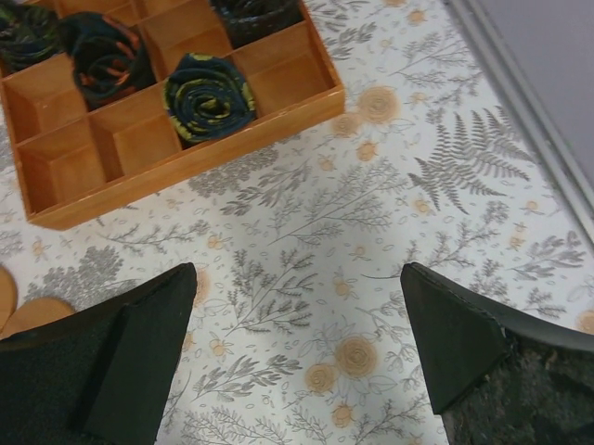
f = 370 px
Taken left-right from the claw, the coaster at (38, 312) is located 28.0 cm to the left.
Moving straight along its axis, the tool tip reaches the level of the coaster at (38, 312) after 9.3 cm.
